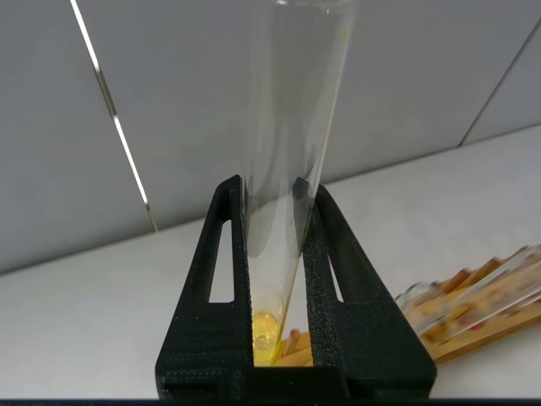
distant one of point (30, 369), point (165, 209) - point (165, 209)
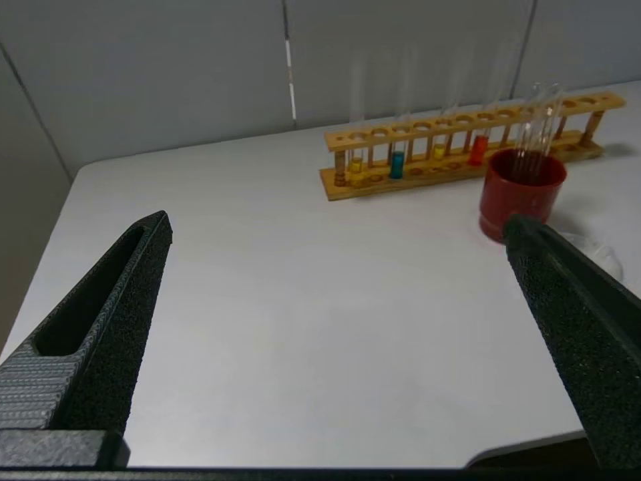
distant one of point (517, 423), point (378, 276) - point (378, 276)
